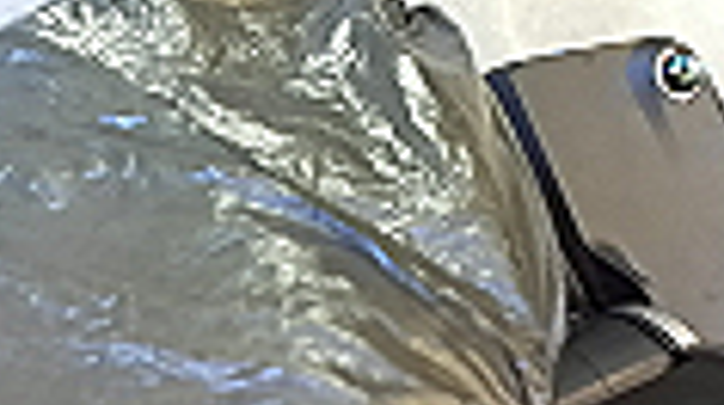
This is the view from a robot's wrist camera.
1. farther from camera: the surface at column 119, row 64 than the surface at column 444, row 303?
yes
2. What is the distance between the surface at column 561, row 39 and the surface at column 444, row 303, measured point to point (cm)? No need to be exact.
94 centimetres
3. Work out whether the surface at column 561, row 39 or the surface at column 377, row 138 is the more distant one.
the surface at column 561, row 39
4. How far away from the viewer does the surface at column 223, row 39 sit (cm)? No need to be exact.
18 centimetres
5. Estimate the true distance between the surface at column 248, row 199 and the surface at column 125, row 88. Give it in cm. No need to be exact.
6 centimetres
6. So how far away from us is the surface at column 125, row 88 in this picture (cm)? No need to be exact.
18 centimetres
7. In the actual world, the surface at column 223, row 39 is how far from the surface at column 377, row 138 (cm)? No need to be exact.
6 centimetres
